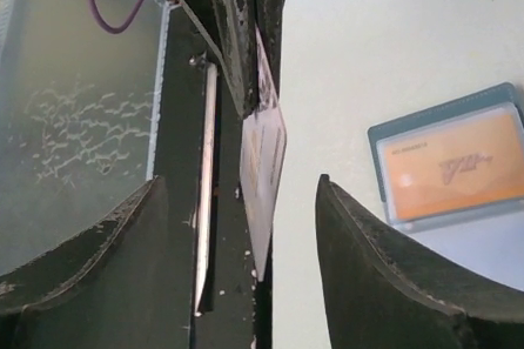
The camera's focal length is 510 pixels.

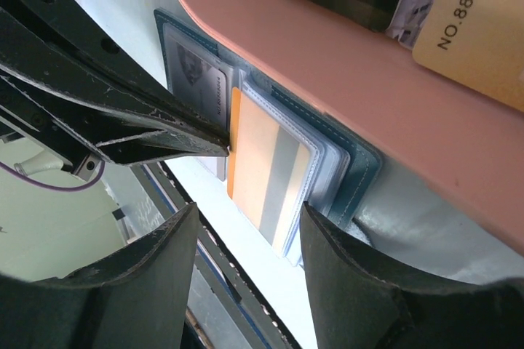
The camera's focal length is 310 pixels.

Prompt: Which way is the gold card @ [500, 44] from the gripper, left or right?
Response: right

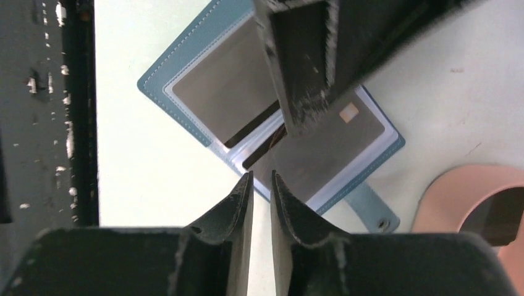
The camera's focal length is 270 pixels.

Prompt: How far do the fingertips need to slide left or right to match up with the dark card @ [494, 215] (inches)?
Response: right by 7.6 inches

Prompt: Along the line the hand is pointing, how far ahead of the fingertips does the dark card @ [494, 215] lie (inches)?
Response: 0.5 inches

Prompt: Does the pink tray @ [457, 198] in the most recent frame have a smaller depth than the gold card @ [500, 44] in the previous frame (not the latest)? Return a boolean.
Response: false

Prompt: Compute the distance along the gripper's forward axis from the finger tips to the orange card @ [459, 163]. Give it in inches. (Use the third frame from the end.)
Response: 4.4 inches

